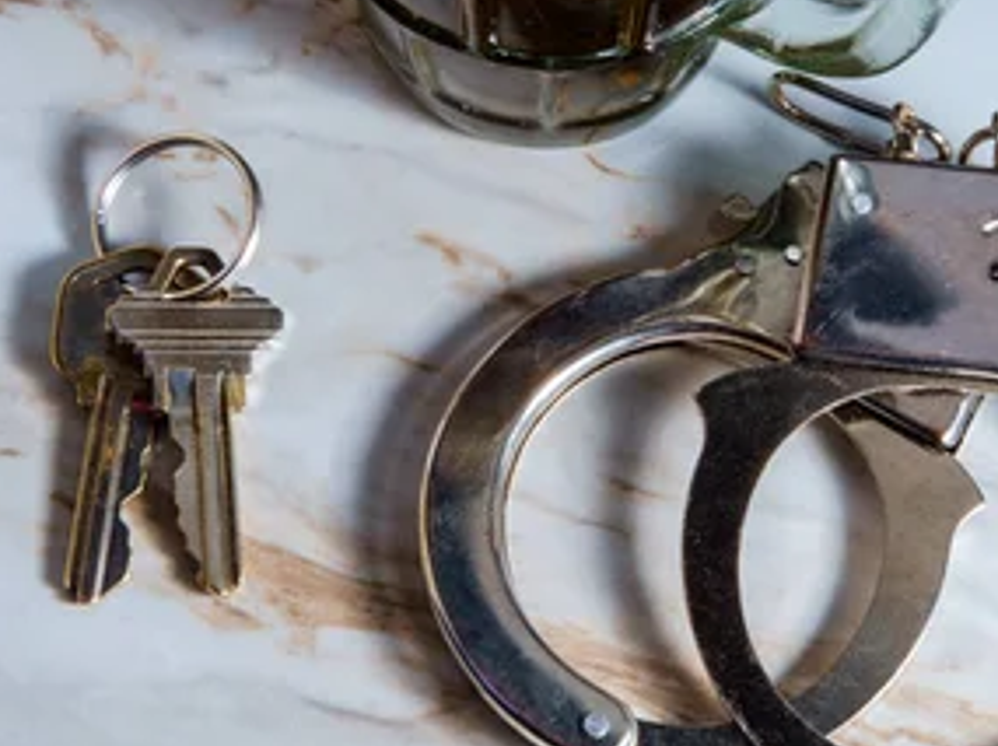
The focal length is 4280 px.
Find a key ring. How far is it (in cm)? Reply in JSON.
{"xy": [159, 152], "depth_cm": 68.2}
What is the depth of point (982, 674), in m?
0.662
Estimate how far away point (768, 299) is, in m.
0.665
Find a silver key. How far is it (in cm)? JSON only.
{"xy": [106, 418], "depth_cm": 66.3}
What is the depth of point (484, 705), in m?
0.653
